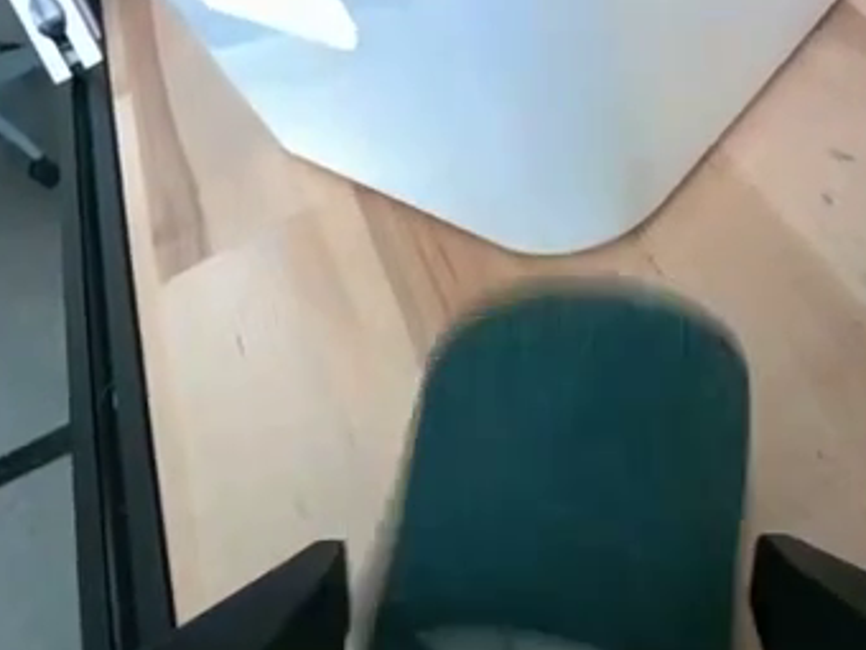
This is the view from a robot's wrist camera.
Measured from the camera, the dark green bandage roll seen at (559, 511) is 103 mm away.
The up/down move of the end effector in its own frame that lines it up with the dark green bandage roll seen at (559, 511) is 12 mm up.
